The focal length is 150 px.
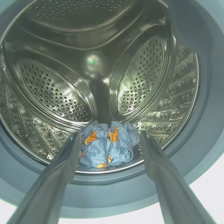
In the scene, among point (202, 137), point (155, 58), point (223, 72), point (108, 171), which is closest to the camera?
point (223, 72)

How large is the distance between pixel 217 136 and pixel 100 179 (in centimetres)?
21.7

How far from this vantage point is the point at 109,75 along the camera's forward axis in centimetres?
48.6

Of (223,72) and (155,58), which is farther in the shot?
(155,58)

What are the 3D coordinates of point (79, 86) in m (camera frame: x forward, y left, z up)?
(0.491, 0.105, 0.080)

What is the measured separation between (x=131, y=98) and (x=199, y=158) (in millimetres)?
358

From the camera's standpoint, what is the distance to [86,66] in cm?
45.0

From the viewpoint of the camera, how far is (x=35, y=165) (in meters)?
0.253

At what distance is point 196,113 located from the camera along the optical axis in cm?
23.6

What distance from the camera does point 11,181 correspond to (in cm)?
19.0

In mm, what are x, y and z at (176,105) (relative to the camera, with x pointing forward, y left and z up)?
(444, -189, 20)

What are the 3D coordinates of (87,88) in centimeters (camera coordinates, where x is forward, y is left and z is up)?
(50.1, 8.2, 7.6)

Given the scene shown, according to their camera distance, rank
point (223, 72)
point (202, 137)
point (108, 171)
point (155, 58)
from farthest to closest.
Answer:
point (155, 58), point (108, 171), point (202, 137), point (223, 72)

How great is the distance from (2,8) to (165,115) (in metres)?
0.464

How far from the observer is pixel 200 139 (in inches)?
8.96

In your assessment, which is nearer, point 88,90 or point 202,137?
point 202,137

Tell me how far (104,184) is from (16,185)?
0.150 meters

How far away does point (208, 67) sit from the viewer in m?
0.182

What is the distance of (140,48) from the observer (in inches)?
17.81

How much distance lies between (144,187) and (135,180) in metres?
0.023

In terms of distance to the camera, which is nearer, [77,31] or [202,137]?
[202,137]

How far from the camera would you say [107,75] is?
1.592 feet

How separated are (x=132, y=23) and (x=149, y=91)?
0.237 metres
